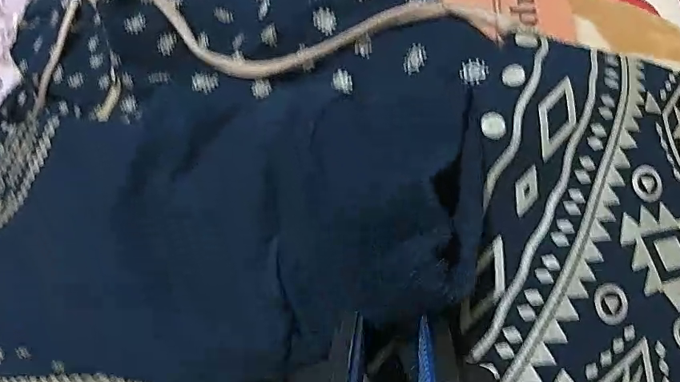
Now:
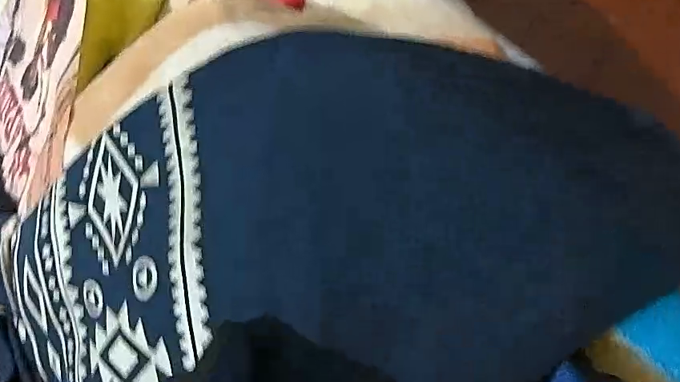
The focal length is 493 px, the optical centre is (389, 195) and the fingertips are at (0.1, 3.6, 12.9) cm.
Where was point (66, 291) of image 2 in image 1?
[613, 150]
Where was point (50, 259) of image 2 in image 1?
[610, 111]
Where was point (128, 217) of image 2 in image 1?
out of view
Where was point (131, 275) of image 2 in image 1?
out of view
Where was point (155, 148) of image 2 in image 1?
out of view
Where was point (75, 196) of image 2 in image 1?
[655, 92]
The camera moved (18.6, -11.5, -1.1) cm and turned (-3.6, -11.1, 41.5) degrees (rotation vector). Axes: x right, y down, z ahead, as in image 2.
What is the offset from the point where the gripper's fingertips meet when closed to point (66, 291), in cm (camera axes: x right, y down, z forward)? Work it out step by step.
Match in image 1: (613, 150)
Lens distortion: too large to triangulate
Depth ≈ 14.8 cm
Right of the camera ≈ -11.7 cm
Down from the camera ≈ 3.4 cm
Offset = (right, down, depth) - fingertips = (-11.7, 3.4, 14.8) - (0.1, 3.6, 12.9) = (-11.8, -0.2, 1.9) cm
Would the fingertips close on that exact spot? no
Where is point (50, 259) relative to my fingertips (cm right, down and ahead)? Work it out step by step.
Match in image 1: (610, 111)
Lens distortion: too large to triangulate
Depth ≈ 15.0 cm
Right of the camera ≈ -12.5 cm
Down from the camera ≈ 2.3 cm
Offset = (right, down, depth) - fingertips = (-12.5, 2.3, 15.0) - (0.1, 3.6, 12.9) = (-12.6, -1.3, 2.1) cm
Would the fingertips close on that exact spot? no
